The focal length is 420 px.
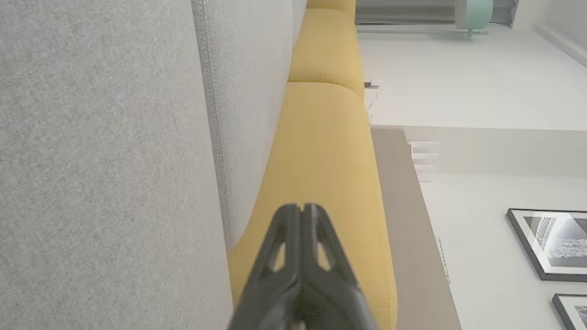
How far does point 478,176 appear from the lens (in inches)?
85.98

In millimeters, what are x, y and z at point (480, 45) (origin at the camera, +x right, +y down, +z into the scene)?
(1436, -915, 3212)

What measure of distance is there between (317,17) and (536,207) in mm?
1607

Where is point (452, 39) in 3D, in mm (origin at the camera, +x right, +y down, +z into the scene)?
(1260, -993, 3330)

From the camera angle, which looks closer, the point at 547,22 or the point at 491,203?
the point at 491,203

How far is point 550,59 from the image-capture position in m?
2.933

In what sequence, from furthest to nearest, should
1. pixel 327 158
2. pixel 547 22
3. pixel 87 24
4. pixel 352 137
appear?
pixel 547 22 → pixel 352 137 → pixel 327 158 → pixel 87 24

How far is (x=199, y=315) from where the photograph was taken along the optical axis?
399 millimetres

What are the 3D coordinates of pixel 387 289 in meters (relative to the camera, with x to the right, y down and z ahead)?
(0.198, 0.261, 0.867)

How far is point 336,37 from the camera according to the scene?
7.329ft

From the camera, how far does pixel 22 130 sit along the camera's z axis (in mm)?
172

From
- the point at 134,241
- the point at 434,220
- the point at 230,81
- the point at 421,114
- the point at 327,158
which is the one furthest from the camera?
the point at 421,114

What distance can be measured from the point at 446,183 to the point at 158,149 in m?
2.033

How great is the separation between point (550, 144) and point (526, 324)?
3.499 feet

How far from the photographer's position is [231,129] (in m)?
0.698

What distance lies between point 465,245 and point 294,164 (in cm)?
97.2

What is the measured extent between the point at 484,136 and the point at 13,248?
220.2cm

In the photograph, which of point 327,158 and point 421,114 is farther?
point 421,114

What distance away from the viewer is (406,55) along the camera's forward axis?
9.849ft

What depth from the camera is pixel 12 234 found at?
16.8cm

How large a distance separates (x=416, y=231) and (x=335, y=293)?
1442 millimetres

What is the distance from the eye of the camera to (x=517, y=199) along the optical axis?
2.012m

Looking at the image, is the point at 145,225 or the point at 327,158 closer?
the point at 145,225
